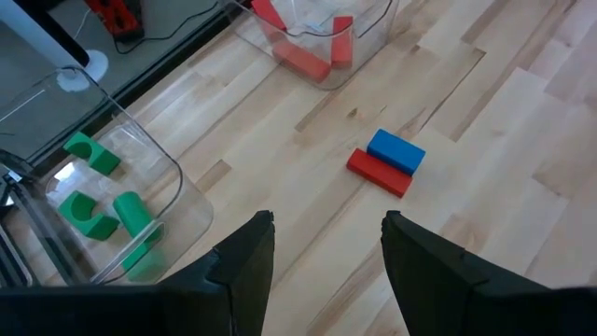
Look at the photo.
Seen from my wrist camera, is the red bar at [295, 57] above or below my line, and how far? In inches, please. Answer in JSON. Positive means down. -> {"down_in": -2.4}
depth from camera for the green block at [81, 146]
In inches, please. Answer in JSON. -> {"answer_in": 16.0}
find the forward offset of the blue block at [395, 150] from the fingertips along the tool axis
In inches, please. Answer in JSON. -> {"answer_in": 9.4}
Looking at this photo, what's the depth of the red bar at [295, 57]? In inches, please. Answer in JSON. -> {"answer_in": 17.2}
If the gripper moves 5 inches in the direction it points, is it still short of the red block at [369, 167], or not? Answer in JSON. -> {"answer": true}
lateral delta fingertips to the red block at [369, 167]
In inches, please. Answer in JSON. Use signs: + is right. -> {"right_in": 2.8}
